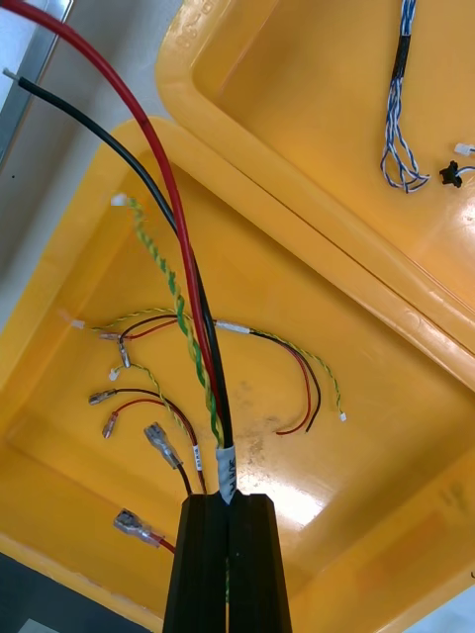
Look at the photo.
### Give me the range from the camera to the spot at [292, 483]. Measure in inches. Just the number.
12.5

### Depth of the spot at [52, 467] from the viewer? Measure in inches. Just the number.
12.9

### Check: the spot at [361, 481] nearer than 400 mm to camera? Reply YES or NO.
YES

